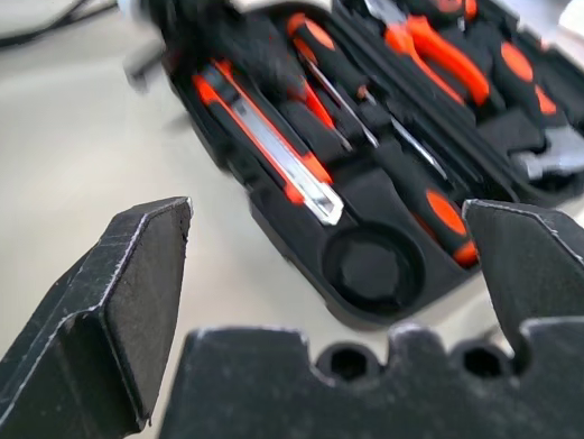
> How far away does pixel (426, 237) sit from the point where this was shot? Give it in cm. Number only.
24.0
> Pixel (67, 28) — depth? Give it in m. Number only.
0.305
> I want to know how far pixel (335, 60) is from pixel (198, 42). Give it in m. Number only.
0.095
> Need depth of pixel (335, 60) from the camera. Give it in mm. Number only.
303
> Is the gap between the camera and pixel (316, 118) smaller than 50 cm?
yes
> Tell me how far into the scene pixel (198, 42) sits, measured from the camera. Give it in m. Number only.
0.270
